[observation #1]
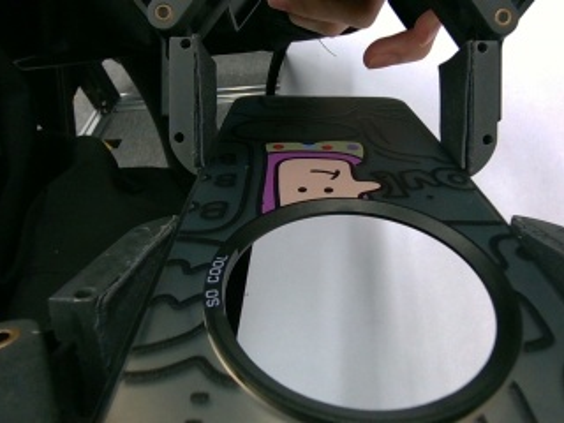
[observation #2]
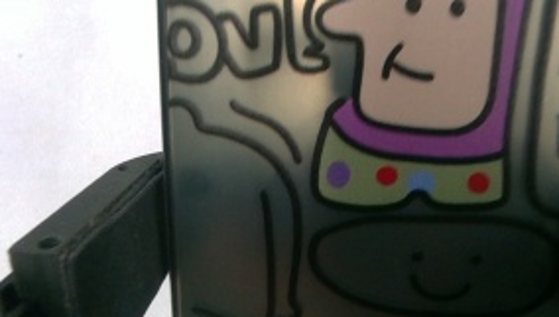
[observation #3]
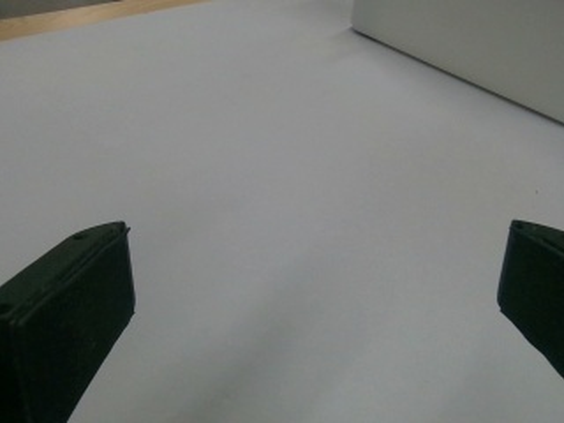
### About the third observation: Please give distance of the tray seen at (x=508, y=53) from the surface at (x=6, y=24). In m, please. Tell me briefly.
Approximately 0.483 m.

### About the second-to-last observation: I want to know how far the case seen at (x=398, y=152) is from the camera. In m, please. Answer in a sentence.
That's 0.069 m.

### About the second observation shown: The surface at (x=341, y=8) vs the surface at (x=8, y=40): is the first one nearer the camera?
Yes

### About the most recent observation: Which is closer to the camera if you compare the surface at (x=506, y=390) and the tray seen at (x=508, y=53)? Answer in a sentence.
The surface at (x=506, y=390) is closer.

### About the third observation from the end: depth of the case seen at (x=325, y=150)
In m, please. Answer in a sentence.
It's about 0.104 m away.

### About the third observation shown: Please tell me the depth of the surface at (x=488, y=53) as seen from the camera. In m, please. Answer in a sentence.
The camera is 0.352 m from the surface at (x=488, y=53).

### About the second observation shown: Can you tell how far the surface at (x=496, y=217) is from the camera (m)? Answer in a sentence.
I'd say 0.069 m.

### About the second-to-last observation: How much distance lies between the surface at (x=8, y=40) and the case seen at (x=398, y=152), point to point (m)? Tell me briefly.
Somewhere around 0.175 m.

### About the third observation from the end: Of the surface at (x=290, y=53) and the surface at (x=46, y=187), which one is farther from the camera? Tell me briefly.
Looks like the surface at (x=290, y=53).

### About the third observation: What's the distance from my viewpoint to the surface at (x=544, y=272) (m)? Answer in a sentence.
It's roughly 0.080 m from the lens.

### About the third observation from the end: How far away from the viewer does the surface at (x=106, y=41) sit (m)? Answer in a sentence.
The surface at (x=106, y=41) sits about 0.311 m away.

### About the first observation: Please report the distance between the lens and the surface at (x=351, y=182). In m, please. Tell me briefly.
Roughly 0.089 m from the viewpoint.

